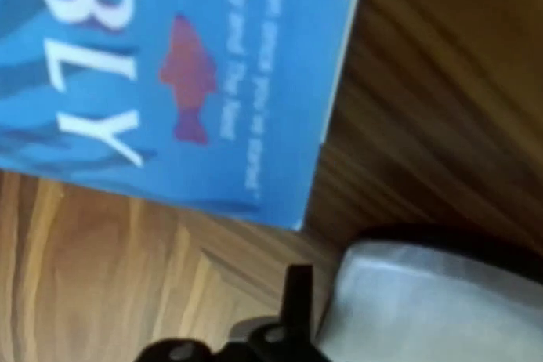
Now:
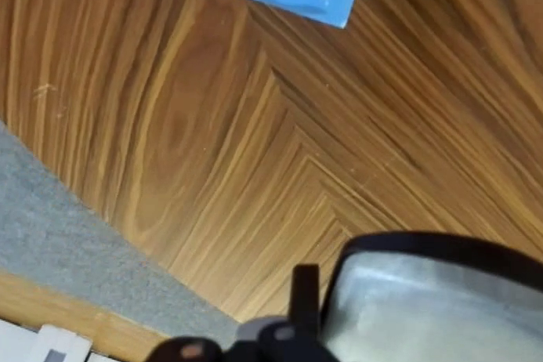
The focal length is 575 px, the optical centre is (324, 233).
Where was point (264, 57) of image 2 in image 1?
[186, 235]
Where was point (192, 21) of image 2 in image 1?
[60, 193]
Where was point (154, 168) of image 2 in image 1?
out of view
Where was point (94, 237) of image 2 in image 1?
hidden
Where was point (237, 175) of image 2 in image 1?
out of view
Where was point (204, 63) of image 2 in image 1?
[95, 247]
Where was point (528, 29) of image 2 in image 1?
out of view
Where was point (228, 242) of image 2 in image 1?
out of view
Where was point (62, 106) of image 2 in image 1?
out of view
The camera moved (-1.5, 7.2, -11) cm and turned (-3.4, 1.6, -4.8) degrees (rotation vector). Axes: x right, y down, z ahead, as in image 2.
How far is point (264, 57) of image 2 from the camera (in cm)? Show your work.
In image 1: (186, 235)
Lens distortion: small
Without the rotation = (186, 235) rotated by (3.4, -1.6, 4.8) degrees = (170, 188)
Shift in y = 188 - 57 = 131 px
Pixels from centre = 188 - 233 = -45 px
Depth = (focal length * move down - pixels from centre * move ahead) / shift = (575 * 7.2 - (-45) * (-11)) / 131 = (4140 - 495) / 131 = 3645 / 131 = 27.8 cm
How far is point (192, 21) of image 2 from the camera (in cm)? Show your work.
In image 1: (60, 193)
Lens distortion: small
Without the rotation = (60, 193) rotated by (3.4, -1.6, 4.8) degrees = (44, 135)
Shift in x = 44 - 192 = -148 px
Pixels from centre = 44 - 324 = -280 px
Depth = (focal length * move right - pixels from centre * move ahead) / shift = (575 * (-1.5) - (-280) * (-11)) / (-148) = (-862.5 - 3080) / (-148) = -3942.5 / (-148) = 26.6 cm
